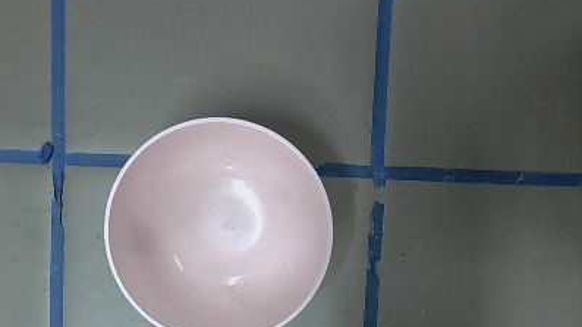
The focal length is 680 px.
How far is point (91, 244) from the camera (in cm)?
51.5
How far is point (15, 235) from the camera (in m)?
0.515
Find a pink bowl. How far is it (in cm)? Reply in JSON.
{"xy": [217, 230], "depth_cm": 50.4}
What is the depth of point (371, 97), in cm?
49.9
